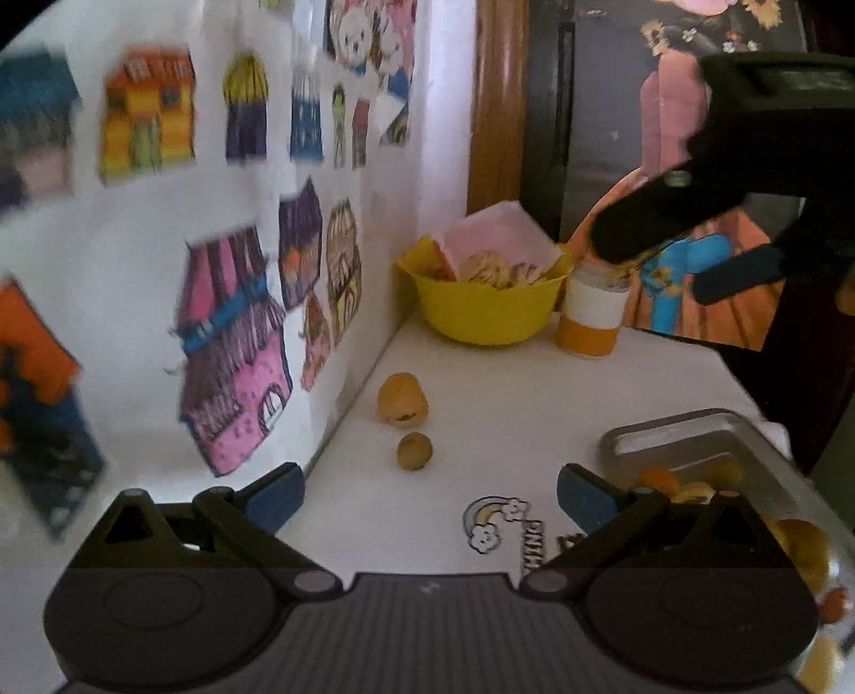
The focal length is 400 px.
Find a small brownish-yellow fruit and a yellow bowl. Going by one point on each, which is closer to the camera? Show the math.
Small brownish-yellow fruit: pixel (414, 449), depth ≈ 29.0 cm
Yellow bowl: pixel (476, 314), depth ≈ 42.1 cm
Compare the depths: 29.0 < 42.1
Closer to the camera: small brownish-yellow fruit
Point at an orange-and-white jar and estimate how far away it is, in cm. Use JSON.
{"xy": [595, 299], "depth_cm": 42.7}
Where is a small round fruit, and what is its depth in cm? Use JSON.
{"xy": [657, 478], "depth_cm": 25.9}
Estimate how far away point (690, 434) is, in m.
0.329
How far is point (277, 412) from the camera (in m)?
0.206
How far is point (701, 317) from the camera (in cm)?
74.4
